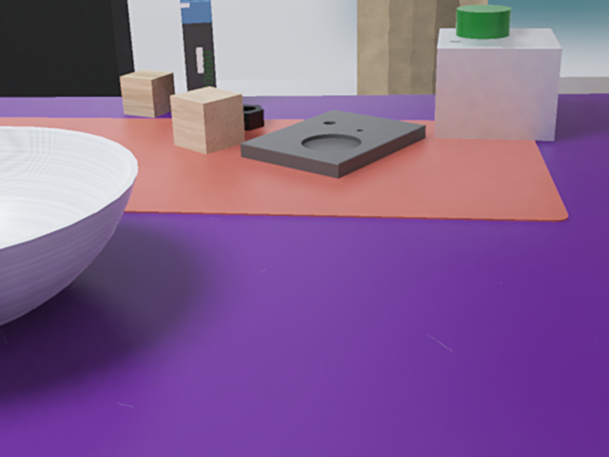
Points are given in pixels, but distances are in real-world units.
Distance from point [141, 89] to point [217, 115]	126 mm
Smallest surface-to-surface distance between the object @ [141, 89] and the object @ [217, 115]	77 mm
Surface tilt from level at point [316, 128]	0 degrees
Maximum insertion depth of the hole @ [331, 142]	3 mm
